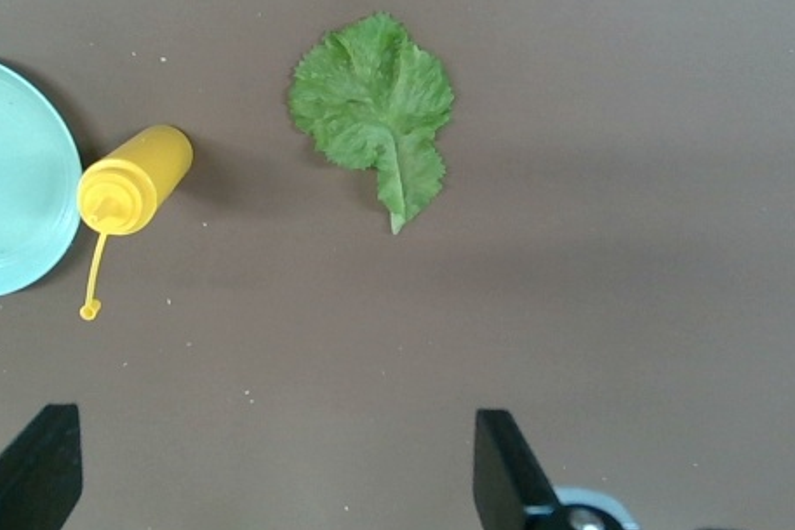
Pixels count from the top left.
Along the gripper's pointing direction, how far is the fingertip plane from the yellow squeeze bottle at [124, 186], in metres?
0.229 m or so.
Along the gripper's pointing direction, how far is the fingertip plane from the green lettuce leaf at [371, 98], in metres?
0.367 m or so.
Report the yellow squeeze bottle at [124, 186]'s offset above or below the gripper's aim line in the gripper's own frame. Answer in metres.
Go 0.030 m up.
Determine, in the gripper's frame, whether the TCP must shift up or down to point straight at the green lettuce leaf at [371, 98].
Move the gripper up.
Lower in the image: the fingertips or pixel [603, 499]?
Pixel [603, 499] is lower in the image.
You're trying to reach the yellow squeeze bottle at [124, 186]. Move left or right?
Left, judging by the image.
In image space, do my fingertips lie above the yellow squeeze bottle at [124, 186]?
No.
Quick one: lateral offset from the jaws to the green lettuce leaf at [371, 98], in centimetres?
I'd say 4.8 cm to the right.
